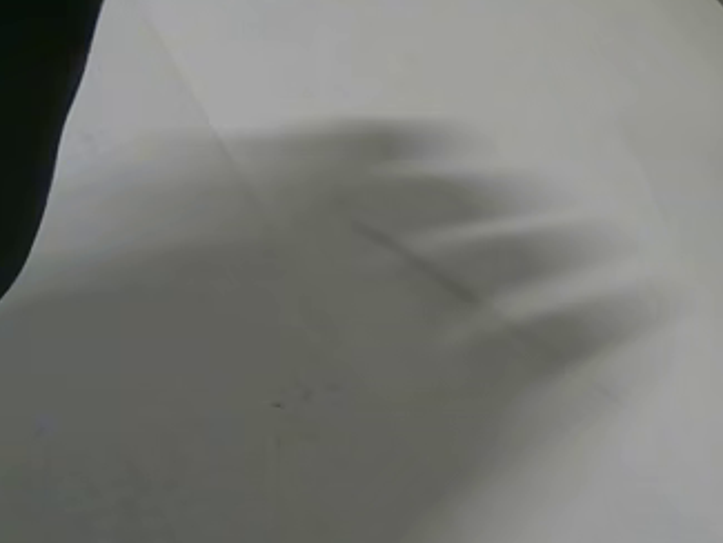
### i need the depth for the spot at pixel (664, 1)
approximately 51.0 cm

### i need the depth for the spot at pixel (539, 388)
approximately 20.0 cm

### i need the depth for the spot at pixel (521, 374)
approximately 19.9 cm

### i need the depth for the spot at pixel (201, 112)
approximately 19.7 cm

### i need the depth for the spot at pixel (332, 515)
approximately 14.9 cm

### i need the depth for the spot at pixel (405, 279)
approximately 19.8 cm

